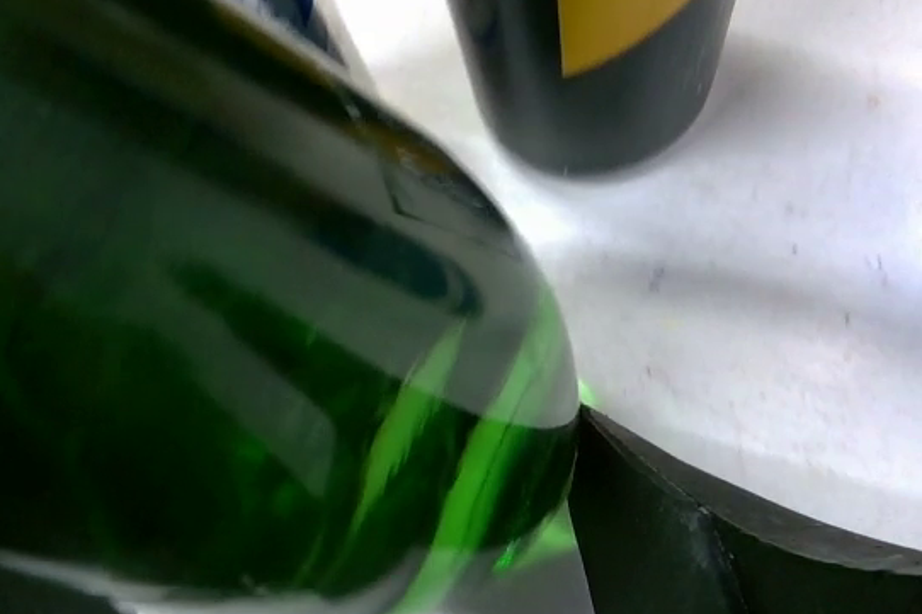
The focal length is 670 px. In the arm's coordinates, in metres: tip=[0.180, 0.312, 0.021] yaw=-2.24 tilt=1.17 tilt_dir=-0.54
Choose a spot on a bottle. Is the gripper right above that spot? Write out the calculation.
Bottle: pixel (591, 36)
Where the gripper would land: (391, 433)
Gap right in the image ≈ 0.054 m
Gap up in the image ≈ 0.058 m
Image right, in the arm's axes = (cos(yaw), sin(yaw)) = (cos(-2.24), sin(-2.24)) = (-0.620, -0.784)
Image up, in the arm's axes = (-sin(yaw), cos(yaw)) = (0.784, -0.620)
Move = gap right × image right + gap up × image up = 0.054 × (-0.620, -0.784) + 0.058 × (0.784, -0.620) = (0.012, -0.078) m
New position = tip + move = (0.180, 0.312) + (0.012, -0.078) = (0.192, 0.234) m
Length of the move = √(0.012² + (-0.078)²) = 0.079 m
Lined up (within 0.02 m)? 0.079 ≥ 0.02, so no
